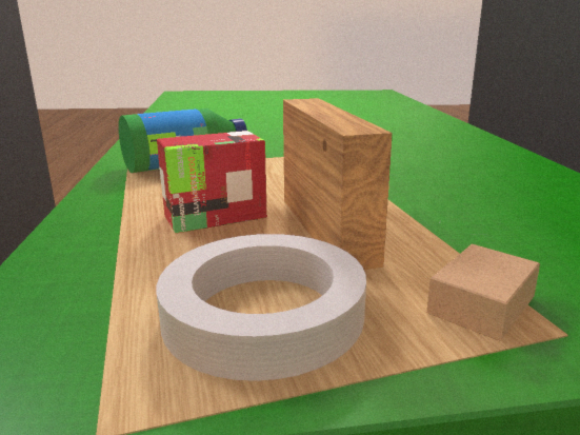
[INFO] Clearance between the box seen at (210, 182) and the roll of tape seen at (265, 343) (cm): 7.7
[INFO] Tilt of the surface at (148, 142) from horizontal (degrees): 78
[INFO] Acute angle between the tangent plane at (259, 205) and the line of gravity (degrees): 0
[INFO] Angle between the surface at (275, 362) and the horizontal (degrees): 90
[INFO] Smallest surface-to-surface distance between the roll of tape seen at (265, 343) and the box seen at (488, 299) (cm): 3.5
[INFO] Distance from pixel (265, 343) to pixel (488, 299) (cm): 11.6
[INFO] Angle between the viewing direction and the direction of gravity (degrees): 68
